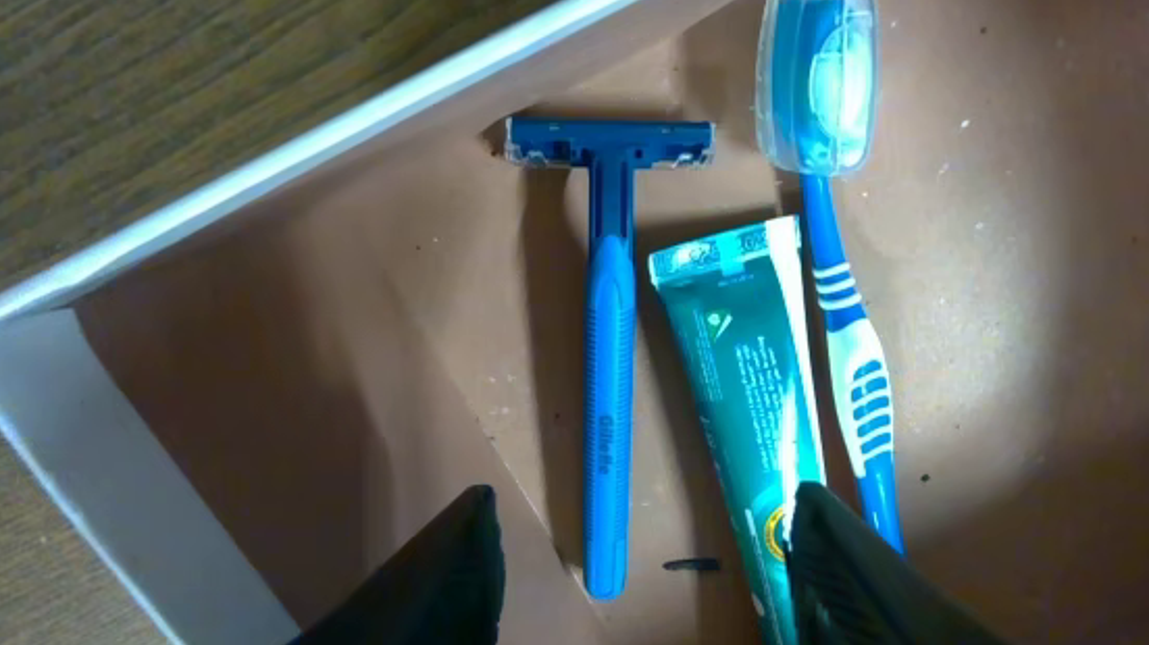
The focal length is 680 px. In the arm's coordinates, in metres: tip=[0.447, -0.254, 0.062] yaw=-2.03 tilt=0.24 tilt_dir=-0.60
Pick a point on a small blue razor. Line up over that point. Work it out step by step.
Small blue razor: pixel (615, 146)
Going straight down, the gripper lands at: (638, 382)
Error right in the picture ≈ -0.005 m
Error up in the picture ≈ 0.051 m
Picture right, in the arm's axes = (cos(yaw), sin(yaw)) = (cos(-2.03), sin(-2.03)) = (-0.443, -0.896)
Picture up, in the arm's axes = (-sin(yaw), cos(yaw)) = (0.896, -0.443)
Move = error right * picture right + error up * picture up = -0.005 * (-0.443, -0.896) + 0.051 * (0.896, -0.443) = (0.048, -0.018) m
Target = tip + move = (0.447, -0.254) + (0.048, -0.018) = (0.495, -0.272) m
Distance to move = sqrt(0.048^2 + (-0.018)^2) = 0.051 m
Lined up already (within 0.02 m)? 0.051 >= 0.02, so no
